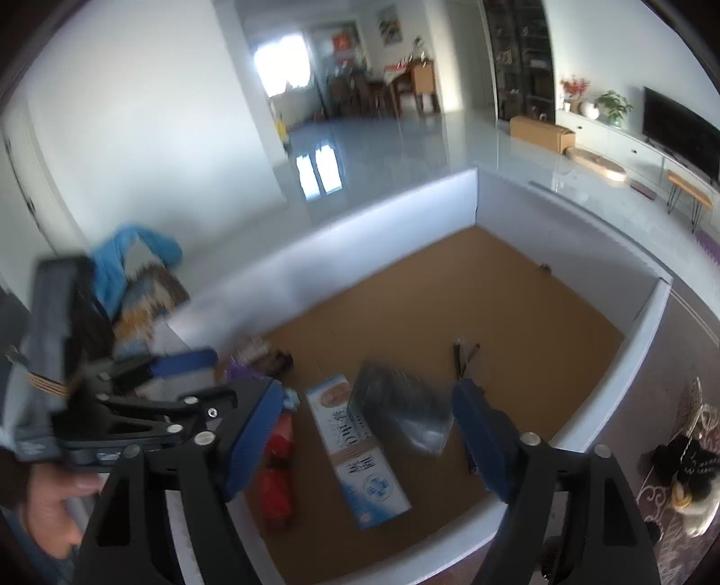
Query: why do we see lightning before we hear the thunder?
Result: light travels much faster than sound, so it reaches us first.
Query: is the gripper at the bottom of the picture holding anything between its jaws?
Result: no, its jaws are open with nothing gripped between them.
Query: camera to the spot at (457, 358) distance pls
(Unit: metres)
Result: ~0.250 m.
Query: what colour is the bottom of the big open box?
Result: brown
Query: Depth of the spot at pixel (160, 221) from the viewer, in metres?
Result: ~1.401 m.
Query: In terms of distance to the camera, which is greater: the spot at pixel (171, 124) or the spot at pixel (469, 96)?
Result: The spot at pixel (469, 96).
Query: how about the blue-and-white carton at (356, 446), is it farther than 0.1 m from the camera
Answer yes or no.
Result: Yes.
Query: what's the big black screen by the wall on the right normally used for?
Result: watching shows and movies
